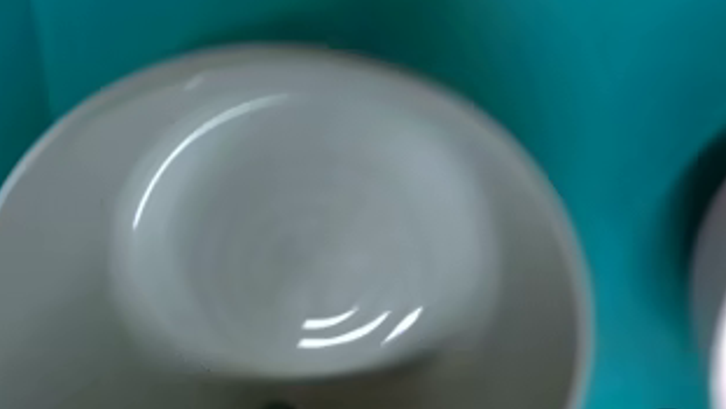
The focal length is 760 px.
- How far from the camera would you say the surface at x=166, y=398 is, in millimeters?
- about 198 mm
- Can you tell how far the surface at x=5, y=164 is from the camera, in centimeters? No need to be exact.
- about 19 cm
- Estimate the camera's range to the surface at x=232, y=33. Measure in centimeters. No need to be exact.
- about 18 cm
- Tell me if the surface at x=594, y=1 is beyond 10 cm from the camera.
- yes
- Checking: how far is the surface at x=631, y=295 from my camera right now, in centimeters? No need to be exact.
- about 20 cm
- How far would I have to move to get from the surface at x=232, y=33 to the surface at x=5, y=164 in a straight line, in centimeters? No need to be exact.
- about 6 cm
